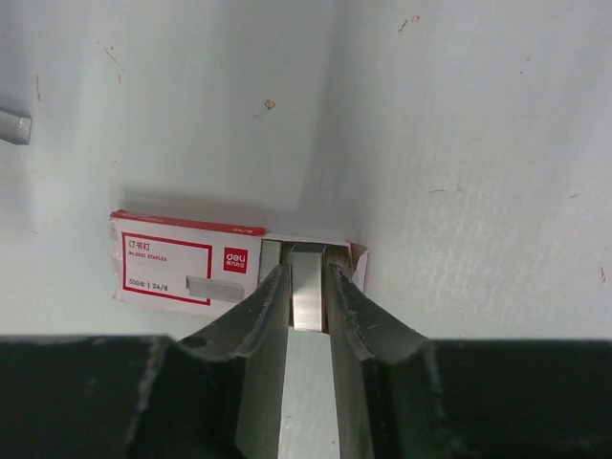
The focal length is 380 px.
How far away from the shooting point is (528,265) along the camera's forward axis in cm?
14.6

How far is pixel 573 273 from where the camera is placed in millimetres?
144

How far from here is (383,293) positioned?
0.159 meters

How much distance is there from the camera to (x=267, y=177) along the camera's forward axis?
15.6 centimetres

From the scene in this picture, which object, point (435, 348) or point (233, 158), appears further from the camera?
point (233, 158)

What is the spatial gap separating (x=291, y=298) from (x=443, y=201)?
0.073 metres

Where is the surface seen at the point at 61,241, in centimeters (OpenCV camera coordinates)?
(-12.0, 0.4, 17.9)

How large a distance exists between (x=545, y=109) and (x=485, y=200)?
38mm

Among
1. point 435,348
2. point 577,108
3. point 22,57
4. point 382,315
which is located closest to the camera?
point 435,348

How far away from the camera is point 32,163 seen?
0.565 ft

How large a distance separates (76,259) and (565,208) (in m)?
0.215

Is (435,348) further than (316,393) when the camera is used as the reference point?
No

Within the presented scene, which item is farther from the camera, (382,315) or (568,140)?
(568,140)

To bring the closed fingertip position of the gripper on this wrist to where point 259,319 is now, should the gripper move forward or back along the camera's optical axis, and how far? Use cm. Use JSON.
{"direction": "back", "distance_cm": 6.0}

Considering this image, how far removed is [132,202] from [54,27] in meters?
0.078

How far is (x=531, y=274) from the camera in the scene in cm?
14.7

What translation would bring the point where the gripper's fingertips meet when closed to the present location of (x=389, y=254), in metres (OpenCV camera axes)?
(0.034, -0.008, 0.005)

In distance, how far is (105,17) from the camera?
0.495 feet

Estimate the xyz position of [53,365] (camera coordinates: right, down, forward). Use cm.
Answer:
(-2.3, 1.2, 3.3)

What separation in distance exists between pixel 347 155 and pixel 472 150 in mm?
47

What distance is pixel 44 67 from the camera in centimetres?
16.0

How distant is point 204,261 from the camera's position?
0.158 meters

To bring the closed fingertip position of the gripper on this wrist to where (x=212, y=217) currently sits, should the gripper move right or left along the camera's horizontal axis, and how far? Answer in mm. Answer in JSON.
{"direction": "left", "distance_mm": 42}

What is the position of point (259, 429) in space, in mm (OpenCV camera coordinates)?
(-10, 39, 73)

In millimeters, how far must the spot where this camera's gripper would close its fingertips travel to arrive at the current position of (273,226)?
26

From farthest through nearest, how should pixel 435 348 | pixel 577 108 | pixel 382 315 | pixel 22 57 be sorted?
pixel 22 57
pixel 577 108
pixel 382 315
pixel 435 348

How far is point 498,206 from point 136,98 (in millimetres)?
154
